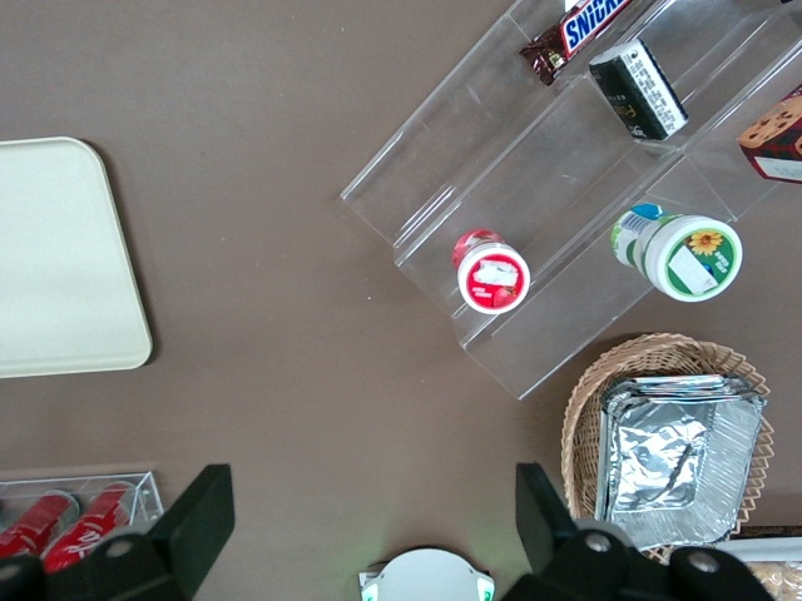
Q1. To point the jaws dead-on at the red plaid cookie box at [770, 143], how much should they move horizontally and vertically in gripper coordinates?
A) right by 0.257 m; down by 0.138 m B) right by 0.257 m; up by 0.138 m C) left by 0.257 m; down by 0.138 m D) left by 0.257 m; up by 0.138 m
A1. B

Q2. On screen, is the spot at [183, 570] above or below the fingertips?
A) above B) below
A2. B

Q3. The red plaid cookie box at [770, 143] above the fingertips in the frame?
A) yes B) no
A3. A

